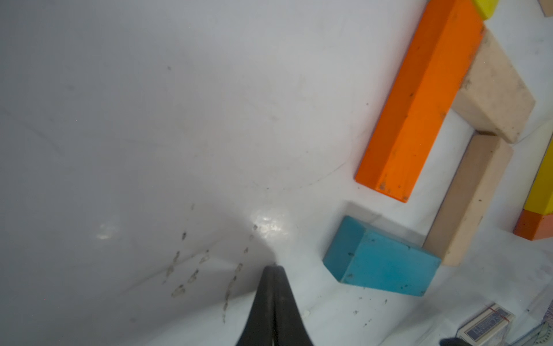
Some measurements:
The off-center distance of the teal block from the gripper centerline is 62 mm right.
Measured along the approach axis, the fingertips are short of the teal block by 11 mm.
